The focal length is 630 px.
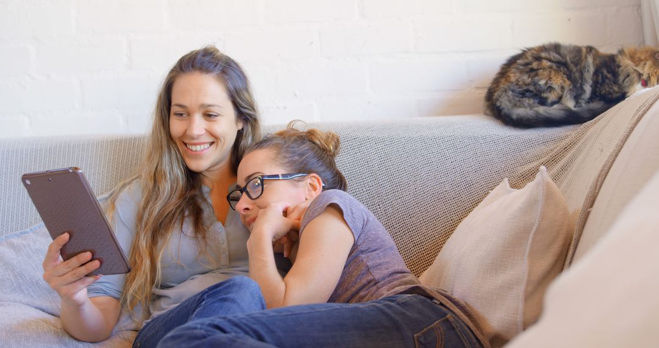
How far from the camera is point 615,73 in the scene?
1918mm

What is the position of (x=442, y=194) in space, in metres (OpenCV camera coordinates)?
(0.29, 0.05, 1.64)

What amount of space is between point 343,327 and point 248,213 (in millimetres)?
500

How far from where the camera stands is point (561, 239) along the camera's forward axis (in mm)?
1190

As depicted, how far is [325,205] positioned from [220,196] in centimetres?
47

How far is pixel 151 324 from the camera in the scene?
1337 millimetres

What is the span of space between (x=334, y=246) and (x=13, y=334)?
675 mm

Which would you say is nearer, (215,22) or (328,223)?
(328,223)

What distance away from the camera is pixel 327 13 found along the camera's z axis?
202 cm

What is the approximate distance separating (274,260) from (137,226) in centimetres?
43

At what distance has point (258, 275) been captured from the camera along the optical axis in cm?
123

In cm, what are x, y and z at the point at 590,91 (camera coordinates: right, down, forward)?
(81, -25, 194)

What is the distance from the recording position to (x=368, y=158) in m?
1.71

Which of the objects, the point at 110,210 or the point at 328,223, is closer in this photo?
the point at 328,223

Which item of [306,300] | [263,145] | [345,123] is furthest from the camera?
[345,123]

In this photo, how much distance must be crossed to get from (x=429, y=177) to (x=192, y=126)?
63 centimetres

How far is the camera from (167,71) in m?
1.98

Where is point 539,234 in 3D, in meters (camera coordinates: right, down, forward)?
(0.39, 0.11, 1.18)

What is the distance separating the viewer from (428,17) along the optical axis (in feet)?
6.68

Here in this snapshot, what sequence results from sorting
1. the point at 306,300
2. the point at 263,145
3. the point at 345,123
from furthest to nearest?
1. the point at 345,123
2. the point at 263,145
3. the point at 306,300

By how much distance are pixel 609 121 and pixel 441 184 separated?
432mm

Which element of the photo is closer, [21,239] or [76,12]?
[21,239]

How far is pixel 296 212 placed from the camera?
1.40m
